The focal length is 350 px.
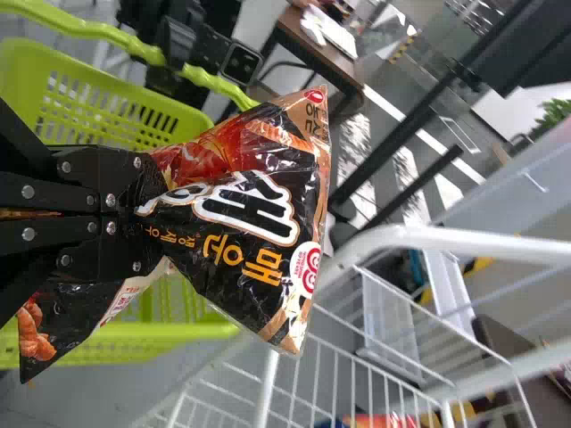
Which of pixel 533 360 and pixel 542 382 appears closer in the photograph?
pixel 533 360

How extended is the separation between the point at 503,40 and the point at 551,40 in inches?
6.49

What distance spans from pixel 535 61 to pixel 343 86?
868 mm

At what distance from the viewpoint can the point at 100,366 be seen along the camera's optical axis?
1067mm

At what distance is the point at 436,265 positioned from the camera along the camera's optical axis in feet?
5.638

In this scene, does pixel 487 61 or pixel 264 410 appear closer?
pixel 264 410

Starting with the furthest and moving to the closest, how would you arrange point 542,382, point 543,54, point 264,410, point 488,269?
point 488,269
point 543,54
point 542,382
point 264,410

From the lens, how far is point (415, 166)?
162.02 inches

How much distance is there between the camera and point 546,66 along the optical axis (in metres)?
1.401

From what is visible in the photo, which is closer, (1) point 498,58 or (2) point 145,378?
(2) point 145,378

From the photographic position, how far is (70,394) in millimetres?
987

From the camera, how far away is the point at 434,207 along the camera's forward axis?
3.650 m

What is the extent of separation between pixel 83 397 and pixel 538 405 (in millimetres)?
1246

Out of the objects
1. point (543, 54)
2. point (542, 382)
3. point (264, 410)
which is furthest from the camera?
point (543, 54)

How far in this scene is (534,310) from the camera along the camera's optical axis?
1359 mm

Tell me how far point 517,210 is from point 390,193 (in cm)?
146.9

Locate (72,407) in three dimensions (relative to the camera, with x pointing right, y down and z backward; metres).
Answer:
(-0.604, 0.549, -0.971)

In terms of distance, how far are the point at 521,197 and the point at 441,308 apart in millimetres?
777

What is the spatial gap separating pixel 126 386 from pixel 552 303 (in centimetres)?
152.3

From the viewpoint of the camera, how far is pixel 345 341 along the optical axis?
5.800 ft

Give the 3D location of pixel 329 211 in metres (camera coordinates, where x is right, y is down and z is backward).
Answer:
(0.267, -0.001, -2.351)

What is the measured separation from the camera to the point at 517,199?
5.844ft

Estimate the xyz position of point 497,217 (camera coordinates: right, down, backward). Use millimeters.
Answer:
(1107, 28, -1859)
